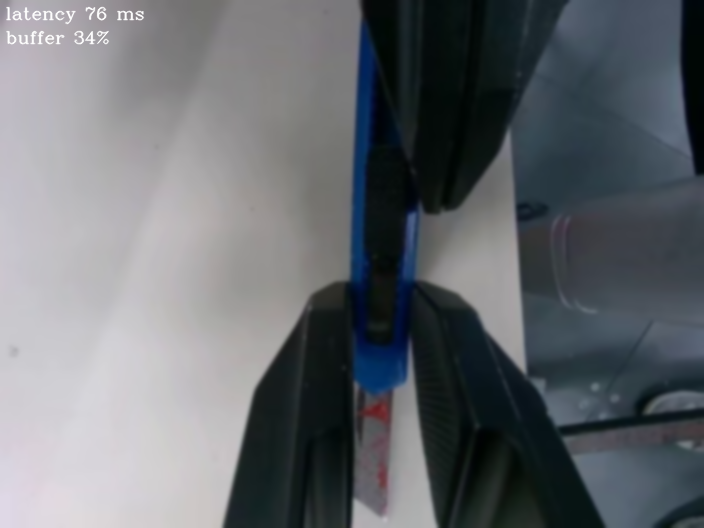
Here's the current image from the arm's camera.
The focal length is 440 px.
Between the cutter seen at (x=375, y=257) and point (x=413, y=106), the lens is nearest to point (x=413, y=106).
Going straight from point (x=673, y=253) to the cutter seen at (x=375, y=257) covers 9.6 in.
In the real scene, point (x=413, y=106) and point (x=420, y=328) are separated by 1.7 in, point to point.
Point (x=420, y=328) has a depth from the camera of 3.5 in.
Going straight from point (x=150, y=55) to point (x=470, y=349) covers 4.2 in.
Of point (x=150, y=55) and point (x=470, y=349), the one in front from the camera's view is point (x=470, y=349).
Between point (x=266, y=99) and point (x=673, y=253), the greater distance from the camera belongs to point (x=673, y=253).
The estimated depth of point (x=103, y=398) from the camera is 4.7 in.
